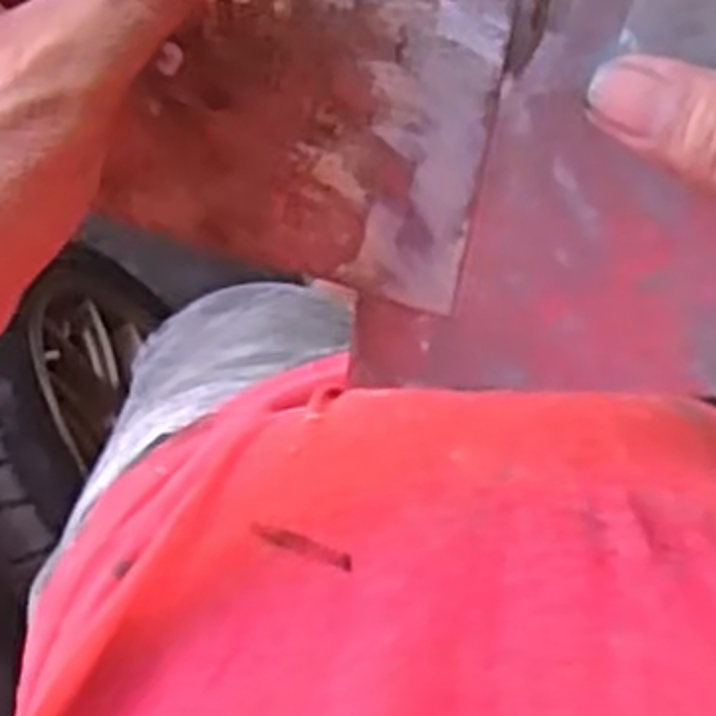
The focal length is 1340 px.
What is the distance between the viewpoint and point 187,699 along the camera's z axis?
11.75 inches

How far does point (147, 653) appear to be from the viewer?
1.078 ft

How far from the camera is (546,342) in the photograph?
324mm

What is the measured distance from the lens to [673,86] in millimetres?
280

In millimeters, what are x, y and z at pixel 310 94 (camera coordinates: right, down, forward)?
(-11, -60, 301)

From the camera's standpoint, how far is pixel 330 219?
31.5 centimetres

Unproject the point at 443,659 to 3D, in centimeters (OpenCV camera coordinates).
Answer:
(1.7, 6.2, 28.5)

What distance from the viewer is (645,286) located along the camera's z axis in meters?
0.313

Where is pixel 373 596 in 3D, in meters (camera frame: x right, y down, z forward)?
(0.003, 0.052, 0.305)

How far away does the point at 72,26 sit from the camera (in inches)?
10.20

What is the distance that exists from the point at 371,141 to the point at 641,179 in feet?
0.202

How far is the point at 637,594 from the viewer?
0.994ft

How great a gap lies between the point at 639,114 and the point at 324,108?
0.070 metres

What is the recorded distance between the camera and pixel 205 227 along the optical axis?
314 mm

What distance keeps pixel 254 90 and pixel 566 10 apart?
2.82 inches
